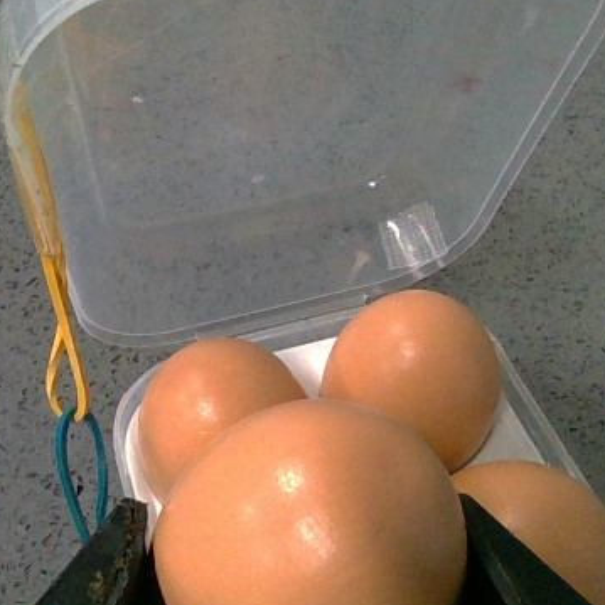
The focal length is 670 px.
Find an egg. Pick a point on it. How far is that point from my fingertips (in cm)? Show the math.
Where the fingertips would meet: at (278, 519), depth ≈ 10.0 cm
Egg: at (417, 356), depth ≈ 14.6 cm
Forward = object depth - fingertip depth = 14.6 - 10.0 = 4.6 cm
Right of the fingertips ≈ 3.4 cm
Down from the fingertips ≈ -2.5 cm
Distance = sqrt(forward^2 + right^2 + down^2) = sqrt(4.6^2 + 3.4^2 + (-2.5)^2) = 6.2 cm
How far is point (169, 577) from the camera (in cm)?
8.3
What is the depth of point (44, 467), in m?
0.200
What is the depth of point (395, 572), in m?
0.075
